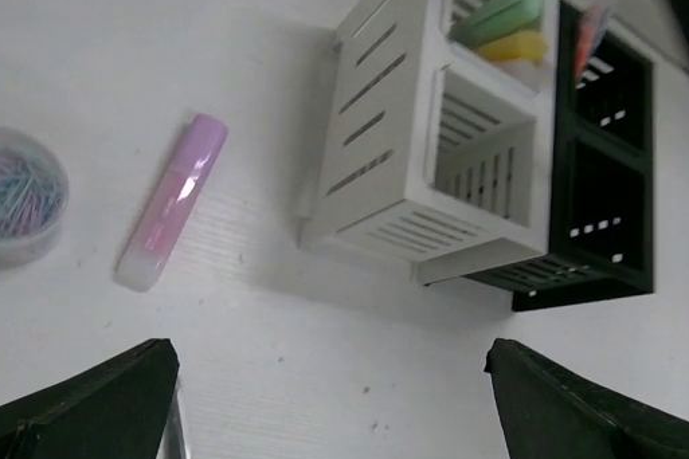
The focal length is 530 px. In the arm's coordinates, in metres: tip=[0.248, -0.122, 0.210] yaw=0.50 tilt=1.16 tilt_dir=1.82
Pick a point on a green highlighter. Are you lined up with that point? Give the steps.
Green highlighter: at (515, 10)
Where the gripper would land, going straight down: (182, 376)
Offset right in the image: about 0.179 m
Offset up in the image: about 0.244 m
Image right, in the arm's axes = (cos(yaw), sin(yaw)) = (cos(0.50), sin(0.50)) = (0.878, 0.479)
Image up, in the arm's axes = (-sin(yaw), cos(yaw)) = (-0.479, 0.878)
Move = offset right * image right + offset up * image up = 0.179 * (0.878, 0.479) + 0.244 * (-0.479, 0.878) = (0.040, 0.300) m
Target = tip + move = (0.248, -0.122) + (0.040, 0.300) = (0.288, 0.178) m
Length of the move = sqrt(0.040^2 + 0.300^2) = 0.303 m
Lined up (within 0.02 m)? 0.303 >= 0.02, so no
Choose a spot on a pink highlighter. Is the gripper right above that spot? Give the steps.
Pink highlighter: at (151, 244)
Where the gripper would land, going straight down: (182, 376)
Offset right in the image: about -0.026 m
Offset up in the image: about 0.077 m
Image right, in the arm's axes = (cos(yaw), sin(yaw)) = (cos(0.50), sin(0.50)) = (0.878, 0.479)
Image up, in the arm's axes = (-sin(yaw), cos(yaw)) = (-0.479, 0.878)
Move = offset right * image right + offset up * image up = -0.026 * (0.878, 0.479) + 0.077 * (-0.479, 0.878) = (-0.060, 0.055) m
Target = tip + move = (0.248, -0.122) + (-0.060, 0.055) = (0.188, -0.067) m
Length of the move = sqrt((-0.060)^2 + 0.055^2) = 0.081 m
Lined up (within 0.02 m)? 0.081 >= 0.02, so no
